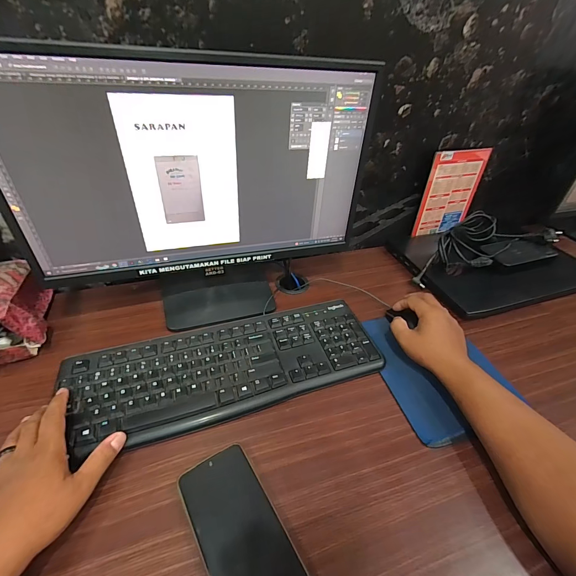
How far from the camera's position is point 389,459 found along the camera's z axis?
369 mm

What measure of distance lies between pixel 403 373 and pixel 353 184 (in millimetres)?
310

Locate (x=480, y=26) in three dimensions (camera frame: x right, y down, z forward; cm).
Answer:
(32.4, -44.1, 52.4)

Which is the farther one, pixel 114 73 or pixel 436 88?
pixel 436 88

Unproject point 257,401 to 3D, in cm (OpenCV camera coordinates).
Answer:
(-4.0, 14.8, 40.8)

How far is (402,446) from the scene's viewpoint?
15.02 inches

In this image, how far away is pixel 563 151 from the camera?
2.456ft

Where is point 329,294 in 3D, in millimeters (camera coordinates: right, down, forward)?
(81, 12, 609)

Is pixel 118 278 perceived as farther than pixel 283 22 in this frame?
Yes

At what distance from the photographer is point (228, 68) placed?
37.5cm

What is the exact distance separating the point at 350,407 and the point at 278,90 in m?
0.425

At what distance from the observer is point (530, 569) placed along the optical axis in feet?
0.990

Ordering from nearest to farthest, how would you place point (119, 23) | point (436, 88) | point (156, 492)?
point (156, 492) < point (119, 23) < point (436, 88)

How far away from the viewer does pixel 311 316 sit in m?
0.519

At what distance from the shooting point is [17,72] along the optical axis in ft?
1.039

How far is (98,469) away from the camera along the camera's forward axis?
32.2 centimetres

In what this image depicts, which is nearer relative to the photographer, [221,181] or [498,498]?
[498,498]

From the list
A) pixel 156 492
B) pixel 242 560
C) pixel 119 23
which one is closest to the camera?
pixel 242 560

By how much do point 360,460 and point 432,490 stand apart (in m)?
0.081

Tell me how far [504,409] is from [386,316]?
224 millimetres

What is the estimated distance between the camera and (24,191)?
454 millimetres

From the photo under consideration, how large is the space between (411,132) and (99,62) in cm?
52.8

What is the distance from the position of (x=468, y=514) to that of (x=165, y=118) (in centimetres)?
56.7
